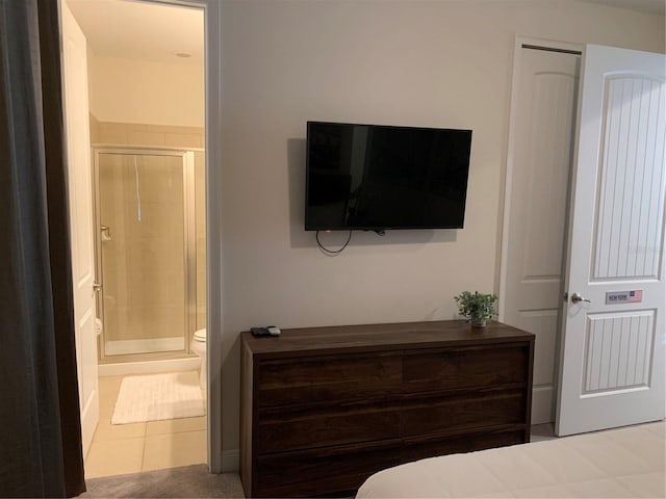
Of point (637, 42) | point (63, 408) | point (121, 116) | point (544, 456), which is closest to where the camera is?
point (544, 456)

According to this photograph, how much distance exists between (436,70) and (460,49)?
0.19 metres

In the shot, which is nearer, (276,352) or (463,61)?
(276,352)

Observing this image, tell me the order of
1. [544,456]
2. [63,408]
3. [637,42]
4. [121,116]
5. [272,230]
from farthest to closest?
[121,116] → [637,42] → [272,230] → [63,408] → [544,456]

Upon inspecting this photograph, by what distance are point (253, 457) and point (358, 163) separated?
1.48 metres

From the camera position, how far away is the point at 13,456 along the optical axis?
4.72 feet

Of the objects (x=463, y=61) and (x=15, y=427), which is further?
(x=463, y=61)

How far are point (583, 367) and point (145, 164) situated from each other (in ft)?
11.7

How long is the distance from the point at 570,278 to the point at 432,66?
4.88 feet

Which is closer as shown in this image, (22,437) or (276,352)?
(22,437)

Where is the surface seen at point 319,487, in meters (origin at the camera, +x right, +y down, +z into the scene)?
(-0.06, 1.13, 2.33)

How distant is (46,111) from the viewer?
1.94 m

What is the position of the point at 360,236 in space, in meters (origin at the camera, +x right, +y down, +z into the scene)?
(0.15, -0.07, 2.67)

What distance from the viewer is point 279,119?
2.47 m

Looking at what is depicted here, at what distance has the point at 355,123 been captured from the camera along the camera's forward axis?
8.50 feet

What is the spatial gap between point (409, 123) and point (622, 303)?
178 cm

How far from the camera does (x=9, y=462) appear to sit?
1.44 m

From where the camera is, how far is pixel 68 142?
2395mm

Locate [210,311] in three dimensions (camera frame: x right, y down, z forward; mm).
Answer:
(-617, 313, 2473)

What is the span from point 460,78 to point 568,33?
2.55 feet

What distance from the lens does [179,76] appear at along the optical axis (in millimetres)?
4062

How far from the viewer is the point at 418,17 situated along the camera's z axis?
8.59 feet

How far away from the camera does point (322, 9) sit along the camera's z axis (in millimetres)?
2471
